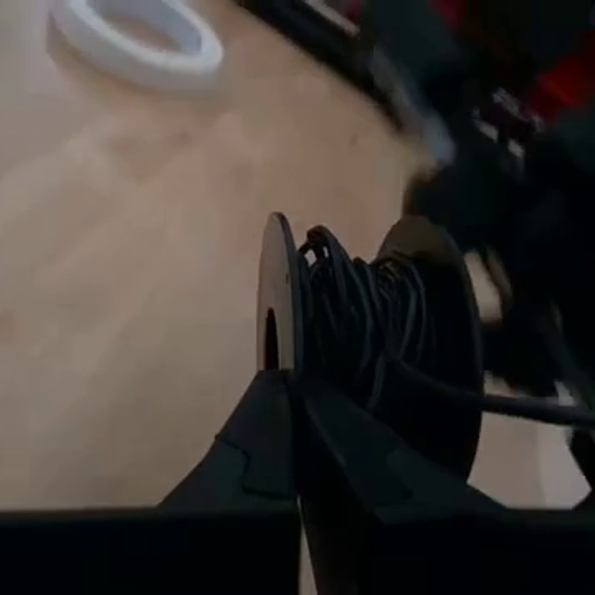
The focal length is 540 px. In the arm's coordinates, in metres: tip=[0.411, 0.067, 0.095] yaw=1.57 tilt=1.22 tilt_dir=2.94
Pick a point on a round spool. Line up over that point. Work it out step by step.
Round spool: at (180, 68)
Spot straight below the gripper: (137, 554)
Gap right in the image ≈ -0.030 m, after correcting for the viewing angle (in raw pixels, the point is right of the landing spot)
Gap up in the image ≈ 0.276 m
Image right, in the arm's axes = (cos(yaw), sin(yaw)) = (cos(1.57), sin(1.57)) = (0.001, 1.000)
Image up, in the arm's axes = (-sin(yaw), cos(yaw)) = (-1.000, 0.001)
Move = gap right × image right + gap up × image up = -0.030 × (0.001, 1.000) + 0.276 × (-1.000, 0.001) = (-0.276, -0.030) m
Goal = tip + move = (0.411, 0.067) + (-0.276, -0.030) = (0.135, 0.037) m
Length of the move = √((-0.276)² + (-0.030)²) = 0.278 m
Lined up to begin with (within 0.02 m)? 0.278 ≥ 0.02, so no
